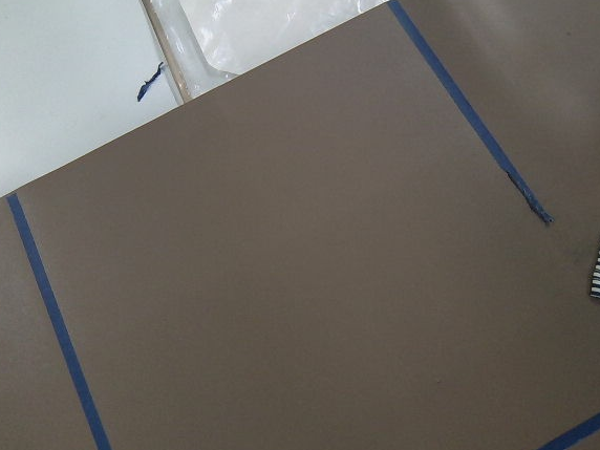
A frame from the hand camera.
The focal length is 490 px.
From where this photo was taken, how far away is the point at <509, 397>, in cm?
37.4 cm

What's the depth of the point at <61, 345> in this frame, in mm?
417 mm

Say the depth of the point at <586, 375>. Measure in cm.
37.3 cm

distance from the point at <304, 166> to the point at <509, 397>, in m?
0.251 m

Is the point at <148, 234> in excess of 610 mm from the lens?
Nope

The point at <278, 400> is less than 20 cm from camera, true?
Nope

